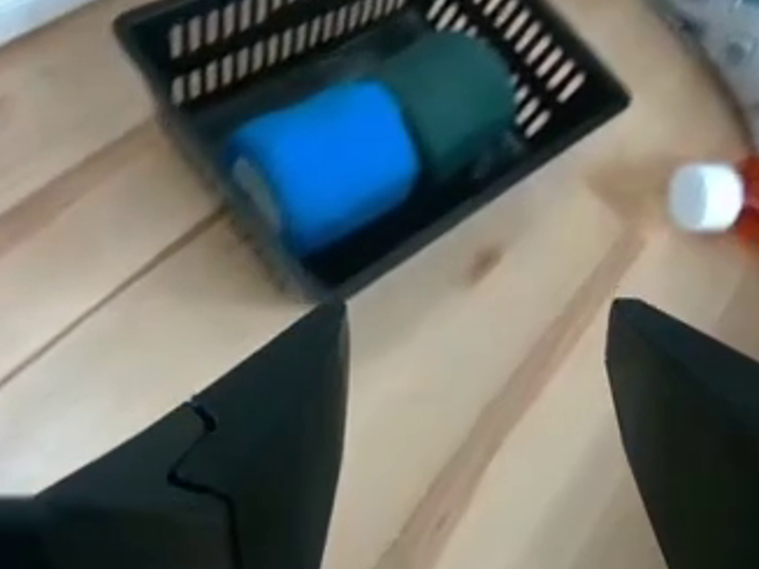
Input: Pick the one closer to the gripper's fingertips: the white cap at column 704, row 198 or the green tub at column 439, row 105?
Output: The green tub.
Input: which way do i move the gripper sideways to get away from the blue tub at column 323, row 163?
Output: Right.
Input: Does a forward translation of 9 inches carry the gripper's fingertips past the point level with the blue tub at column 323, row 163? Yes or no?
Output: Yes.
